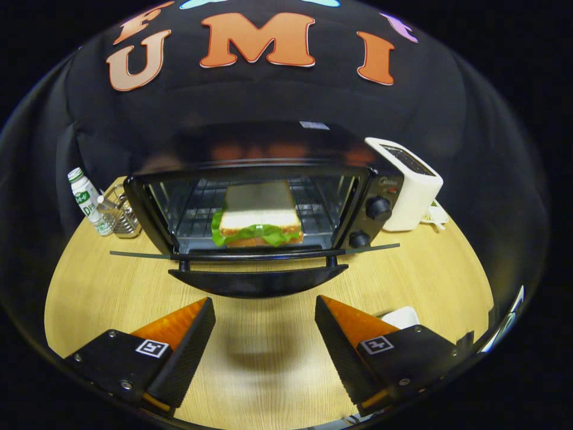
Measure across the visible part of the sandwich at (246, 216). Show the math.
Physical size ≈ 9.6 cm
Edge pixels: (212, 220), (295, 211)
Size in pixels = sqrt((295 - 212)^2 + (220 - 211)^2) = 83 px
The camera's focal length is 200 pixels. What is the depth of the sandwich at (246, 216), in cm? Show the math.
Distance from the camera = focal length * physical size / size in pixels = 200 * 9.6 / 83 = 23.1 cm
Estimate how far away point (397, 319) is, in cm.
18.2
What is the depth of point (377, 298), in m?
0.25
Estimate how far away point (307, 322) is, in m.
0.23
